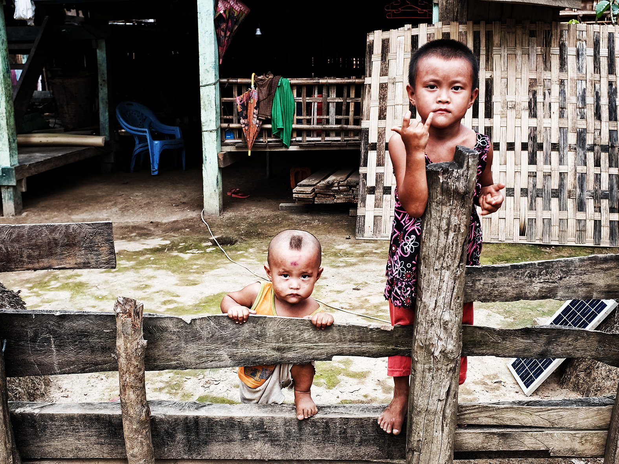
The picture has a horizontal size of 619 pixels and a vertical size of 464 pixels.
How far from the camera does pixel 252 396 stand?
259 centimetres

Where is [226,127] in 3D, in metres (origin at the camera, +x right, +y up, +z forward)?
(-1.06, 1.32, 7.40)

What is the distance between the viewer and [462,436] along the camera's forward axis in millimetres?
2244

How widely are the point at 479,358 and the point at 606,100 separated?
3778 millimetres

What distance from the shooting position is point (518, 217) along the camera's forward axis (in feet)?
20.2

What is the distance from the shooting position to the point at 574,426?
2.24 m

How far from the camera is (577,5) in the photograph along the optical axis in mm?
5316

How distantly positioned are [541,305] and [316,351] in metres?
2.93

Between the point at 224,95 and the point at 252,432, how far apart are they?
8.92 meters

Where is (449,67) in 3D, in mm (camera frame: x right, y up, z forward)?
(495, 585, 2056)

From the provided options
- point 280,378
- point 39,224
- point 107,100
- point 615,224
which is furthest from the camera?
point 107,100

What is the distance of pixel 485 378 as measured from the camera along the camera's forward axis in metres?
3.53

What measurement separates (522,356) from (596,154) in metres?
4.70

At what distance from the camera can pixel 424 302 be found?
6.56 feet

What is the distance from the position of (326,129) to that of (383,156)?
1.21 meters

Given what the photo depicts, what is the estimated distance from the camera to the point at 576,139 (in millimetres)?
6114

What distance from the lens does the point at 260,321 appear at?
2.14 meters

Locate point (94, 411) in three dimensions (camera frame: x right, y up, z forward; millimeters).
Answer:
(-837, -701, 2285)

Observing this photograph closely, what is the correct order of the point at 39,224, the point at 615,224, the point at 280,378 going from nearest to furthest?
the point at 39,224, the point at 280,378, the point at 615,224

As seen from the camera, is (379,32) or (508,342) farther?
(379,32)

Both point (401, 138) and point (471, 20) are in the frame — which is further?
point (471, 20)

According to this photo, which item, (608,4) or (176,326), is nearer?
(176,326)

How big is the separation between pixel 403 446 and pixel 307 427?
40 cm
